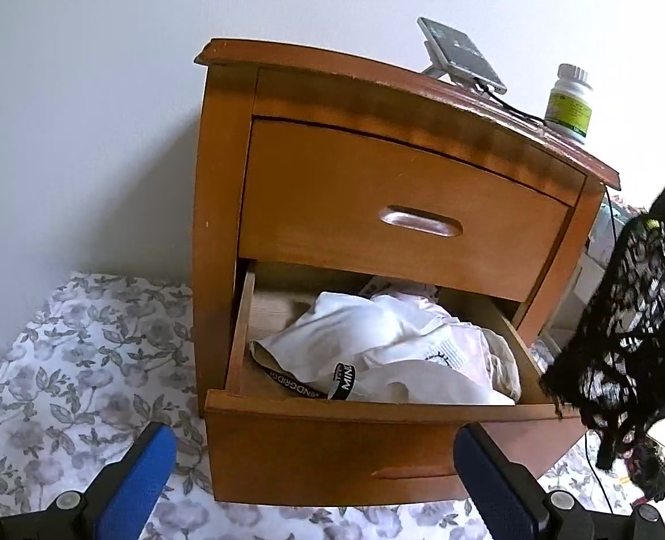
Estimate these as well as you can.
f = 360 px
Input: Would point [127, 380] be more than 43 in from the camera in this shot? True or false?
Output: false
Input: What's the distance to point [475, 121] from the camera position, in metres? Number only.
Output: 0.319
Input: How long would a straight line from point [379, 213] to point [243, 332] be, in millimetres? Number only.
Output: 183
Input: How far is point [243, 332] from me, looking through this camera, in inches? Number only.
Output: 12.8
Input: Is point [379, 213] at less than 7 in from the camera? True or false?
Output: false
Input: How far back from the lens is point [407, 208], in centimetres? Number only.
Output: 37.0
